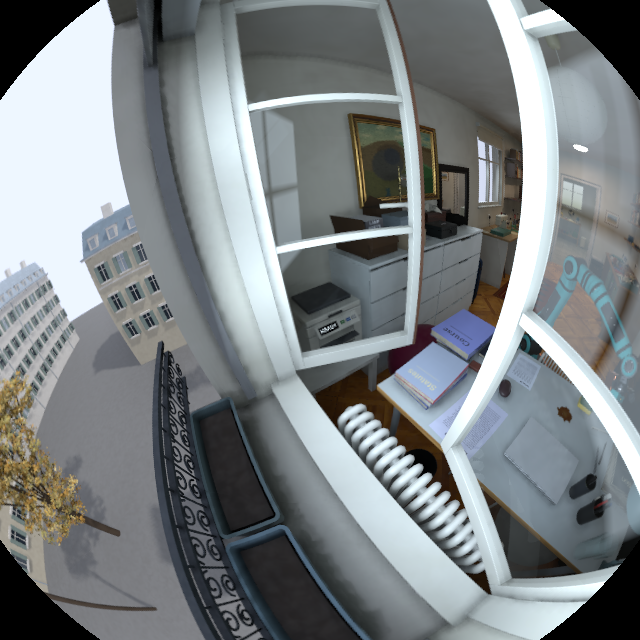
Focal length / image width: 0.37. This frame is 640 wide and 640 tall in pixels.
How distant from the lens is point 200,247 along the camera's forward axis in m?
0.560

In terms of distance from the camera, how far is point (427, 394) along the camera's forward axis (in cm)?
78.8

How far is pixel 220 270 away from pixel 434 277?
165.7cm

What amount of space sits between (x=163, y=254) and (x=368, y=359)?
135.0 cm

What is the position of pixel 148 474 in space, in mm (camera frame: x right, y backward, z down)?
(-10526, -9357, 9482)

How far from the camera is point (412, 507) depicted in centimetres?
51.0

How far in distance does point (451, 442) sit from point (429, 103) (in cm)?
281.3

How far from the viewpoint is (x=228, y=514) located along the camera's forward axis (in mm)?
451

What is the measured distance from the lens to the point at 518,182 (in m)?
3.066

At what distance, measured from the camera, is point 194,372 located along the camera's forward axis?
16.797 meters

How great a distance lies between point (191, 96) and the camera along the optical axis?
1.102ft

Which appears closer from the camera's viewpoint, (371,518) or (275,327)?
(371,518)

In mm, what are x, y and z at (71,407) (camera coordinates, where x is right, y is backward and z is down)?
(-26676, -13459, 9393)

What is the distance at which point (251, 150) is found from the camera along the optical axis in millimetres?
491

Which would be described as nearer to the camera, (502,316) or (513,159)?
(502,316)

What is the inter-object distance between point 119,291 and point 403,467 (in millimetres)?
22520

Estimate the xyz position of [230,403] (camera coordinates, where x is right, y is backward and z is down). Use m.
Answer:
(-0.331, -0.784, 0.309)

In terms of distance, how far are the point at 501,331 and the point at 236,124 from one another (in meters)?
0.764

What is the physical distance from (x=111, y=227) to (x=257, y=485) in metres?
21.740

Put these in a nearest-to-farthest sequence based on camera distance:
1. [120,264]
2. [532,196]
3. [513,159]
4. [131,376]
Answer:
[532,196], [513,159], [120,264], [131,376]

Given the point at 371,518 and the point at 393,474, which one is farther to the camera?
the point at 393,474

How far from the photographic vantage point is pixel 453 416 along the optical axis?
747mm

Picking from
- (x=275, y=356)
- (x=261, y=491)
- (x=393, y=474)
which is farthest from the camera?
(x=275, y=356)
